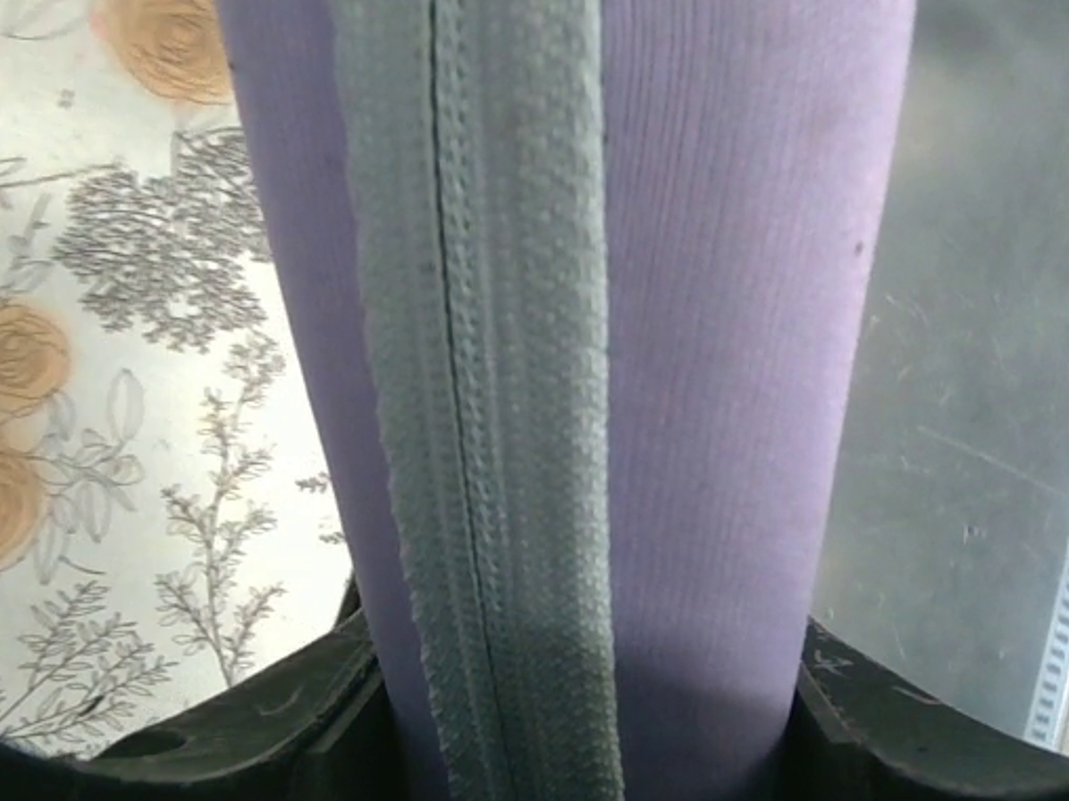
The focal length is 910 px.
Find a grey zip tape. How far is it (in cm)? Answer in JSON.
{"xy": [470, 55], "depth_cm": 5.0}
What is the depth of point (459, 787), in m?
0.075
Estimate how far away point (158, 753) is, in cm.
6.9
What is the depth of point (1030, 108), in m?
0.542
